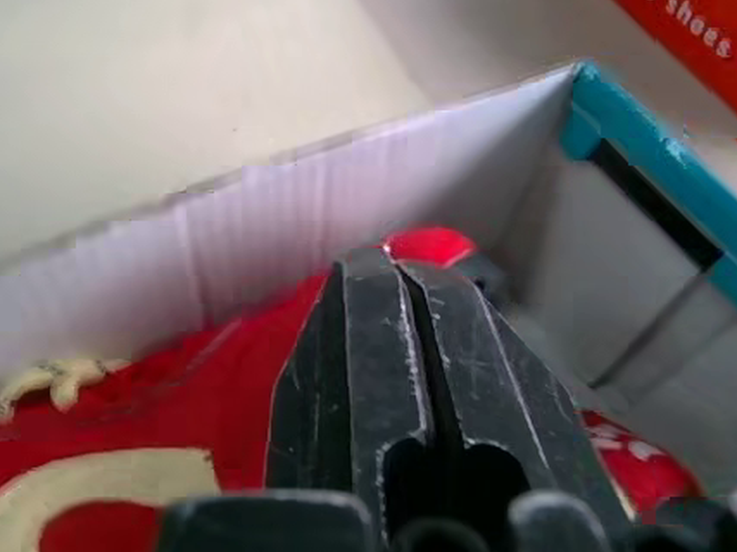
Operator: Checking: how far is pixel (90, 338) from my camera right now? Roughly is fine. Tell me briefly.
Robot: The camera is 5 inches from pixel (90, 338).
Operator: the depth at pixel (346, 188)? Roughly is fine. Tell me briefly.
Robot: The camera is 6 inches from pixel (346, 188).
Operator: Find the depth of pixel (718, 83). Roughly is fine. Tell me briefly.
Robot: About 12 inches from the camera.
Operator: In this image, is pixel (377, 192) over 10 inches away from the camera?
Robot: No
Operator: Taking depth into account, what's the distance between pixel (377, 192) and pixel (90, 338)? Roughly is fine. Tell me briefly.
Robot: They're about 3 inches apart.
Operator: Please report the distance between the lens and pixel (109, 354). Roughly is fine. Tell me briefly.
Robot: 6 inches from the camera.
